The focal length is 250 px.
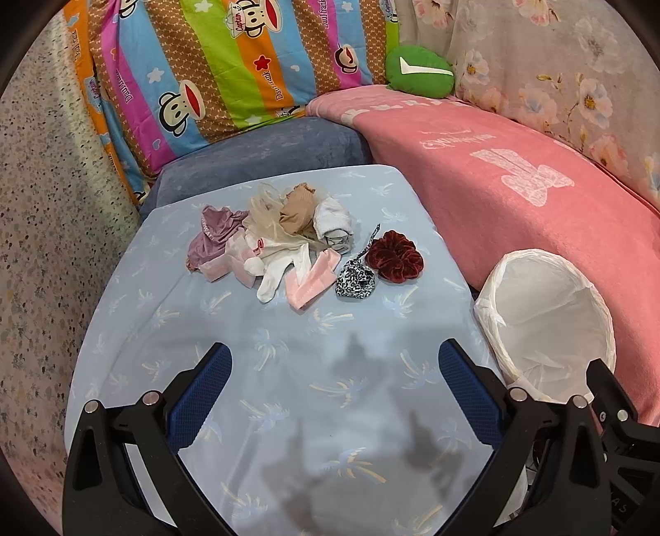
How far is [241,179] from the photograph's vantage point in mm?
663

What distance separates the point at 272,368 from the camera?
0.842 feet

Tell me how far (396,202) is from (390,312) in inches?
9.15

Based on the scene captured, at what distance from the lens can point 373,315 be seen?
0.29 meters

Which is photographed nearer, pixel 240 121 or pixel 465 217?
pixel 465 217

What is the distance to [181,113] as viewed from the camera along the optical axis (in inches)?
27.12

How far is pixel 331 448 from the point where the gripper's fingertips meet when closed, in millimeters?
148

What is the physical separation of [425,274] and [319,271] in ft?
0.46

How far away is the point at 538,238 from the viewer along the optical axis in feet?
1.08

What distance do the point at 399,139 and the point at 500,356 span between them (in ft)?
1.87

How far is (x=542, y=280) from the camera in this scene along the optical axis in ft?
1.06

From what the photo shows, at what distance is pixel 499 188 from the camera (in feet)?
1.27

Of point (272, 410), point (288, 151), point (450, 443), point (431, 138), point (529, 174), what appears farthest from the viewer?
point (288, 151)

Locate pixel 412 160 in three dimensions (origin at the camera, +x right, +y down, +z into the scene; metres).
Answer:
(0.190, -0.271, 0.568)

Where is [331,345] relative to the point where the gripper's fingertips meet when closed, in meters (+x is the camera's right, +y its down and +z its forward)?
(-0.004, 0.049, 0.141)

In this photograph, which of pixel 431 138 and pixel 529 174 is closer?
pixel 529 174

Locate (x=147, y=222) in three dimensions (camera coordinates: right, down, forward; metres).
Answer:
(-0.502, -0.127, 0.532)

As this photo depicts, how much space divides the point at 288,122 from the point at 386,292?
94.0 cm

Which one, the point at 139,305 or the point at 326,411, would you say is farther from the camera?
the point at 139,305

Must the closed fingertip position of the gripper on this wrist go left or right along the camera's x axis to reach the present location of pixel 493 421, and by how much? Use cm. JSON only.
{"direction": "right", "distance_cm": 5.2}

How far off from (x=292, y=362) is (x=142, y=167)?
100.1 cm

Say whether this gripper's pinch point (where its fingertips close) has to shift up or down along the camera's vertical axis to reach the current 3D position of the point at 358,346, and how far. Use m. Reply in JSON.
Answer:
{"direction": "down", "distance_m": 0.050}

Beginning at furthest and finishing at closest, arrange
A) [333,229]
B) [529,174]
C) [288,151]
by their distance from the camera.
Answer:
[288,151], [529,174], [333,229]

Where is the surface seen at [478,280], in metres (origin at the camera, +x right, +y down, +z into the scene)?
(0.307, 0.024, 0.483)

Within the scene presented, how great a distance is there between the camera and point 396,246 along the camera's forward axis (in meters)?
0.34

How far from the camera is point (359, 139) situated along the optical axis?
76.5cm

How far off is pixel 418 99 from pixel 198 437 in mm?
1211
